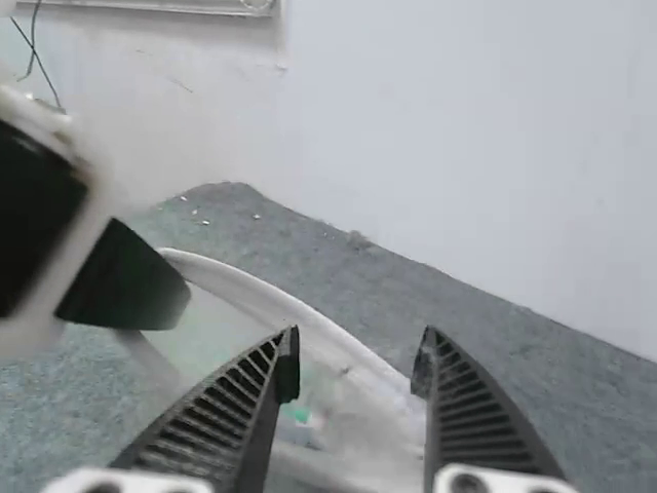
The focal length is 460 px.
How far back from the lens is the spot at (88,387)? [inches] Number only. 14
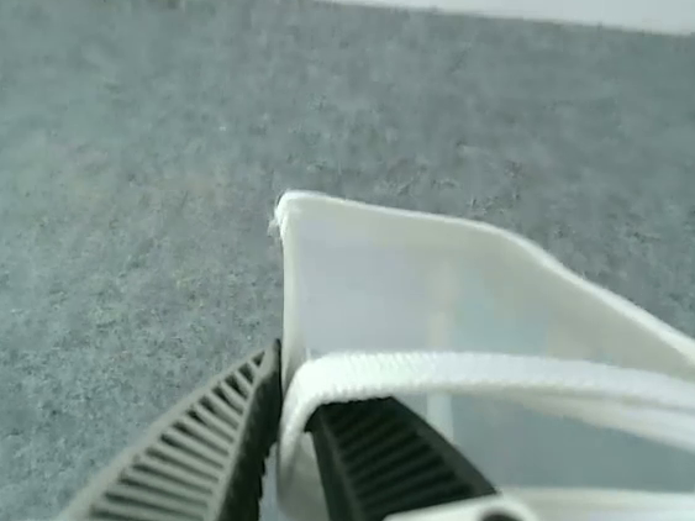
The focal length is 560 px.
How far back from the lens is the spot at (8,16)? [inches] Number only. 15
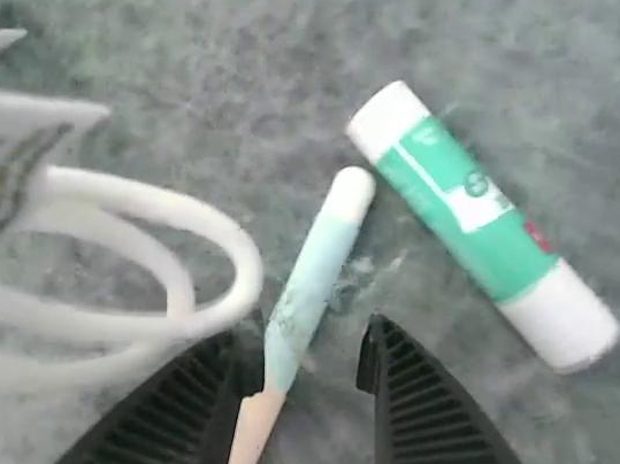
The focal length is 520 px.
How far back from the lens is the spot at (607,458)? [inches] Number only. 5
